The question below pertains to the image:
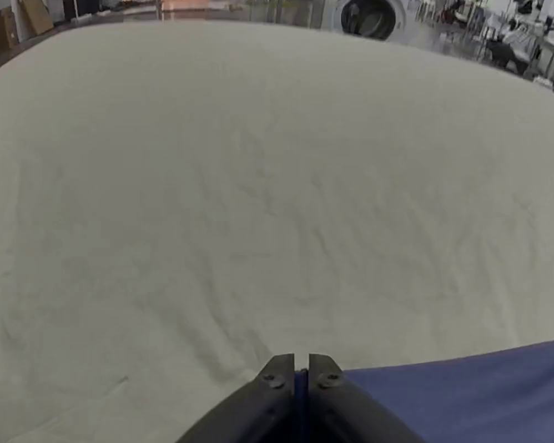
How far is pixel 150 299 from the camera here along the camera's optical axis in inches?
7.39

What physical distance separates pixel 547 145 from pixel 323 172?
0.466m

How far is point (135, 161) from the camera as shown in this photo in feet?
0.931

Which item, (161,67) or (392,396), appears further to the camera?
(161,67)

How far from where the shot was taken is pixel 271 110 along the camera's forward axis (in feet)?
1.210

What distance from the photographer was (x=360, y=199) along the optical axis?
0.267 meters

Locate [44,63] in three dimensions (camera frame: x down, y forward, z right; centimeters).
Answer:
(-34.1, 51.3, -51.5)

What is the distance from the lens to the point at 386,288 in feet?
0.671

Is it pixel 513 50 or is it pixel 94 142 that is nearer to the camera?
pixel 94 142

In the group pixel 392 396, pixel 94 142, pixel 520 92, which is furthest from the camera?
pixel 520 92

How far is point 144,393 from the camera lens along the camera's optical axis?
147 mm

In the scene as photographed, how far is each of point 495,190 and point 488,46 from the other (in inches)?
204.46

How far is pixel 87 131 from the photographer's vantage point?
1.046ft

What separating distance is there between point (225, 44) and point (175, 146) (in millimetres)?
395

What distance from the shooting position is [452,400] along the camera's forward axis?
0.384ft

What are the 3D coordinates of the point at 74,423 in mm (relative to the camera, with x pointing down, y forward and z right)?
(110, 127, -114)

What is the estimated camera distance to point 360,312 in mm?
191

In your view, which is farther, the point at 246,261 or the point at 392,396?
the point at 246,261

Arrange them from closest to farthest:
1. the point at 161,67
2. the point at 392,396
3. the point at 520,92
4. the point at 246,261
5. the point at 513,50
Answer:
1. the point at 392,396
2. the point at 246,261
3. the point at 161,67
4. the point at 520,92
5. the point at 513,50

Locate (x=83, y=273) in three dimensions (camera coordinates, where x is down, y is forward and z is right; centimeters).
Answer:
(3.6, 19.4, -13.7)

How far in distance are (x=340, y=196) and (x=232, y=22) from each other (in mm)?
732

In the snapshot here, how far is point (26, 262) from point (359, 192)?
285 millimetres

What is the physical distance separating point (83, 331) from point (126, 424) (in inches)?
2.55
